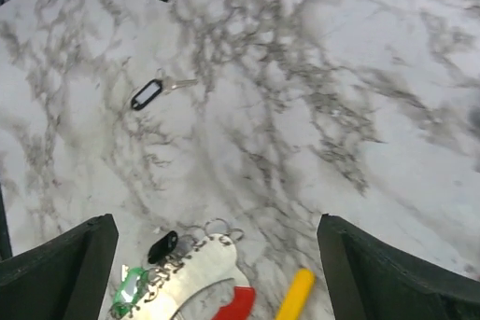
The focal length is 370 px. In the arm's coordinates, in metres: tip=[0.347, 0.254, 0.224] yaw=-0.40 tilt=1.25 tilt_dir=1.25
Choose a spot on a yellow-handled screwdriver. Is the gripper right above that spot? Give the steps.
Yellow-handled screwdriver: pixel (283, 319)
Where the gripper would land: (280, 278)
Error right in the image ~ 0.002 m
Error up in the image ~ -0.036 m
Image right, in the arm's axes = (cos(yaw), sin(yaw)) = (cos(-0.40), sin(-0.40)) = (0.921, -0.389)
Image up, in the arm's axes = (-sin(yaw), cos(yaw)) = (0.389, 0.921)
Move = error right * image right + error up * image up = 0.002 * (0.921, -0.389) + (-0.036) * (0.389, 0.921) = (-0.012, -0.034) m
New position = tip + move = (0.347, 0.254) + (-0.012, -0.034) = (0.335, 0.220) m
Length of the move = sqrt((-0.012)**2 + (-0.034)**2) = 0.036 m
Lined up (within 0.02 m)? 0.036 >= 0.02, so no
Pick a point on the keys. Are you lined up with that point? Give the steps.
Keys: pixel (138, 291)
Where the gripper would land: (280, 278)
Error right in the image ~ -0.144 m
Error up in the image ~ -0.007 m
Image right, in the arm's axes = (cos(yaw), sin(yaw)) = (cos(-0.40), sin(-0.40)) = (0.921, -0.389)
Image up, in the arm's axes = (-sin(yaw), cos(yaw)) = (0.389, 0.921)
Move = error right * image right + error up * image up = -0.144 * (0.921, -0.389) + (-0.007) * (0.389, 0.921) = (-0.135, 0.050) m
New position = tip + move = (0.347, 0.254) + (-0.135, 0.050) = (0.212, 0.304) m
Length of the move = sqrt((-0.135)**2 + 0.050**2) = 0.144 m
Lined up (within 0.02 m)? 0.144 >= 0.02, so no
